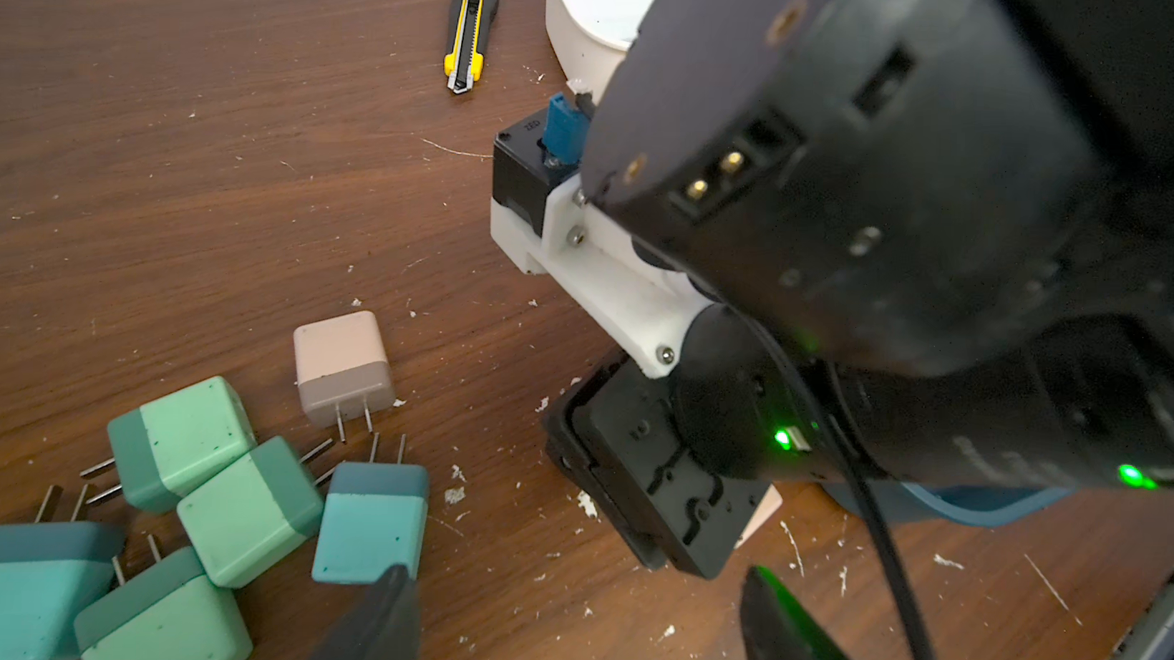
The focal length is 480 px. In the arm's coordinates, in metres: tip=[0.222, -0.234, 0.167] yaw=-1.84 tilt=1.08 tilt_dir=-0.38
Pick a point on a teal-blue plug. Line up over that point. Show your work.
Teal-blue plug: pixel (378, 495)
Spot straight below the gripper: (505, 622)
Offset right in the image ≈ -0.061 m
Offset up in the image ≈ 0.043 m
Image right, in the arm's axes = (cos(yaw), sin(yaw)) = (cos(-1.84), sin(-1.84)) = (-0.266, -0.964)
Image up, in the arm's axes = (-sin(yaw), cos(yaw)) = (0.964, -0.266)
Move = offset right * image right + offset up * image up = -0.061 * (-0.266, -0.964) + 0.043 * (0.964, -0.266) = (0.058, 0.047) m
Goal = tip + move = (0.222, -0.234) + (0.058, 0.047) = (0.280, -0.187) m
Distance to move = sqrt(0.058^2 + 0.047^2) = 0.075 m
Lined up already (within 0.02 m)? 0.075 >= 0.02, so no
